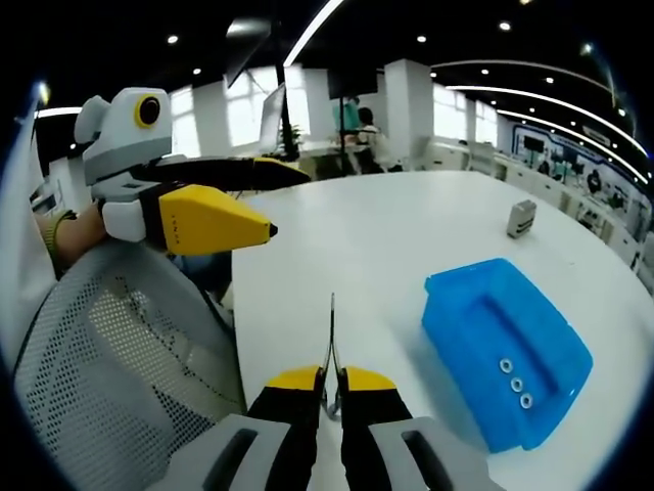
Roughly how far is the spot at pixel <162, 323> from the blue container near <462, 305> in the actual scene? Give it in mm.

It comes to 284 mm.

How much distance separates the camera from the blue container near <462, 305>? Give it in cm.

19.8 cm from the camera.

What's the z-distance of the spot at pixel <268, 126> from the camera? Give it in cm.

Somewhere near 67.6 cm.

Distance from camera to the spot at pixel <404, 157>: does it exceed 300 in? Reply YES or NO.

NO.

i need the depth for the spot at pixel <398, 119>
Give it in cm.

Its depth is about 326.5 cm.

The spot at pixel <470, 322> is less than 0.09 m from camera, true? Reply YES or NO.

NO.

